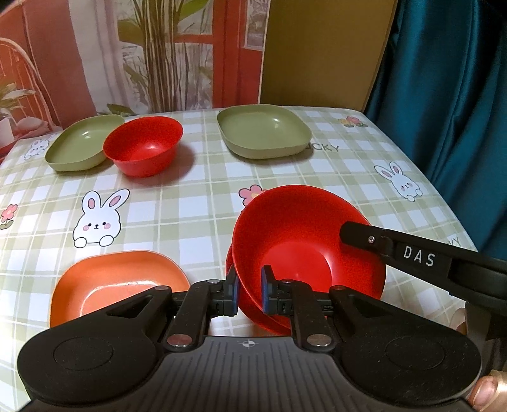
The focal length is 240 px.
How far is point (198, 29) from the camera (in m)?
0.35
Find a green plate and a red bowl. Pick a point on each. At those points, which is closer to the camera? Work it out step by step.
Green plate: at (254, 131), depth: about 39.7 cm
Red bowl: at (141, 146), depth: about 33.9 cm
Compare the depths: 33.9 < 39.7
Answer: red bowl
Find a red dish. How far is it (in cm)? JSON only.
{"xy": [256, 315], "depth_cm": 13.3}
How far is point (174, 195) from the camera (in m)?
0.30
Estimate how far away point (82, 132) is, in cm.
36.1
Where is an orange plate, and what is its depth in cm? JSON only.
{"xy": [99, 280], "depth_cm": 20.0}
